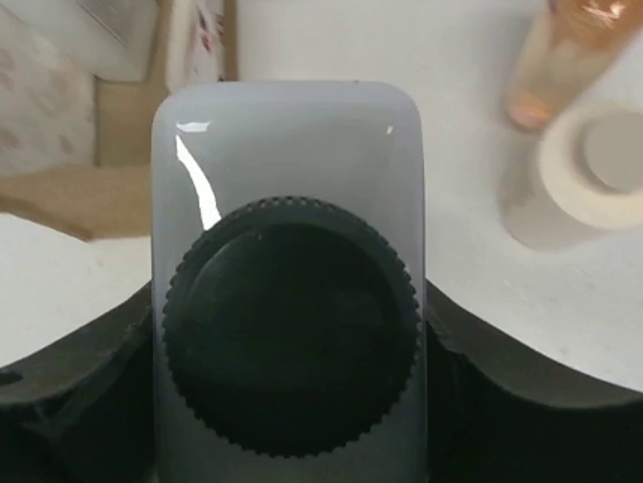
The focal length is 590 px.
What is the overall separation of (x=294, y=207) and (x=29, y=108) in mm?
390

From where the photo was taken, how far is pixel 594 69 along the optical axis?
12.41 inches

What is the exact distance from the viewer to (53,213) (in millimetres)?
382

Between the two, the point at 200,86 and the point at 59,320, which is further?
the point at 59,320

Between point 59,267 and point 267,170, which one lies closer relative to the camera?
point 267,170

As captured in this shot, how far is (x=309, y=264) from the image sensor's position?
3.25 inches

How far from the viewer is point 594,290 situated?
1.369 ft

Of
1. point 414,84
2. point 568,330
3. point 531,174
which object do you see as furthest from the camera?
point 414,84

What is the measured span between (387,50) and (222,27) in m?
0.14

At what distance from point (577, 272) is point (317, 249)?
0.38 metres

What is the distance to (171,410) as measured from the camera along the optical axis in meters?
0.10

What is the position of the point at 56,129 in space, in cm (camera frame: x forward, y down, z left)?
(42.8, -8.4, 20.1)

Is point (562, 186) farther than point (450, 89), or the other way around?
point (450, 89)

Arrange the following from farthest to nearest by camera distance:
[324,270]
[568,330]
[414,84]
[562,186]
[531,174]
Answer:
[414,84] > [568,330] > [531,174] > [562,186] > [324,270]

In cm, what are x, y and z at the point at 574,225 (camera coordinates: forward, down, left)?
(31.3, -0.9, -13.4)

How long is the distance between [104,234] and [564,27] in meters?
0.35

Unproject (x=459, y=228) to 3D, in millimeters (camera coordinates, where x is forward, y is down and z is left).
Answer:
(434, -10, -101)

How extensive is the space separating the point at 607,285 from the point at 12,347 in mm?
457

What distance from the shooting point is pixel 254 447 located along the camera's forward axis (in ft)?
0.28

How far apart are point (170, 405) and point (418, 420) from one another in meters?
0.04

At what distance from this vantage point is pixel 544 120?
15.07 inches

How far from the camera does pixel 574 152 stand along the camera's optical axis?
0.30 m

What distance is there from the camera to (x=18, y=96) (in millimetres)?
395
